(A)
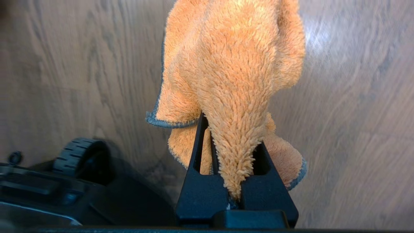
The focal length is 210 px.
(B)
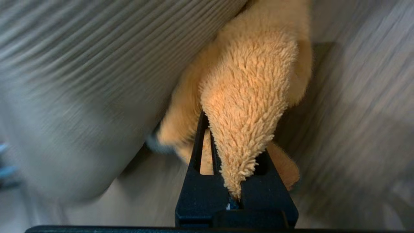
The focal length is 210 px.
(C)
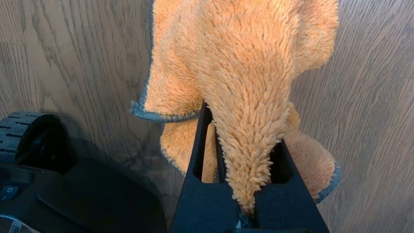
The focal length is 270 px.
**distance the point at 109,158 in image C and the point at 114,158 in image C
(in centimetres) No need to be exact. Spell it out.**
One centimetre

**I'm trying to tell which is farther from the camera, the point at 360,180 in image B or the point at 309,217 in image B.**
The point at 309,217 in image B

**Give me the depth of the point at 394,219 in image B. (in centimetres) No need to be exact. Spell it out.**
Twelve centimetres

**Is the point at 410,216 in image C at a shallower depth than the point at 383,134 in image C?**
No

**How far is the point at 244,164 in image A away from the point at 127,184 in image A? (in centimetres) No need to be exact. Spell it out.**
Forty-seven centimetres

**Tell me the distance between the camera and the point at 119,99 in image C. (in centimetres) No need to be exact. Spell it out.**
Forty-seven centimetres

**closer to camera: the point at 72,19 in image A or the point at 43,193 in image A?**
The point at 43,193 in image A

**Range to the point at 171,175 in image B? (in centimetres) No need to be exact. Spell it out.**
Twenty-six centimetres

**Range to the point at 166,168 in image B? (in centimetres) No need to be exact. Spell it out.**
Twenty-seven centimetres

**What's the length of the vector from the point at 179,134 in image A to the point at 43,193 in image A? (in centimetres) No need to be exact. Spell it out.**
Thirty-six centimetres

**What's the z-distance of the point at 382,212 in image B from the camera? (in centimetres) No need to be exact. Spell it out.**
Twelve centimetres

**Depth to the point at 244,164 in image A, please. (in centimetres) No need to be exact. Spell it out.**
Eight centimetres

